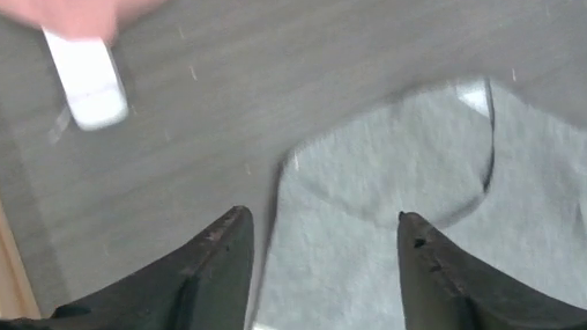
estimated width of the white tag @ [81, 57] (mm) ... 29
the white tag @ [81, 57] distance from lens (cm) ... 28.2
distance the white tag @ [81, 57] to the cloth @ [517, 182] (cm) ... 29.7
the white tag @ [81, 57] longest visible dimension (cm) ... 5.3
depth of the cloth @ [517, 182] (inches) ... 14.2
